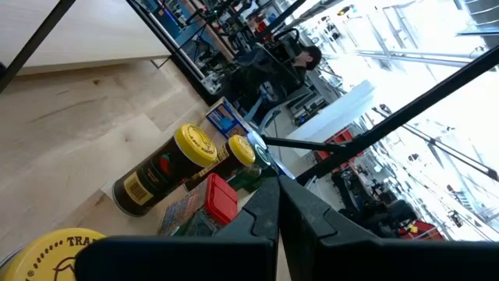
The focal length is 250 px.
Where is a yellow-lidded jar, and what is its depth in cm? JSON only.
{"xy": [185, 154], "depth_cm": 24.2}
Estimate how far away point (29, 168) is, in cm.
21.4
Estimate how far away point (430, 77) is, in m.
3.301
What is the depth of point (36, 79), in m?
0.279
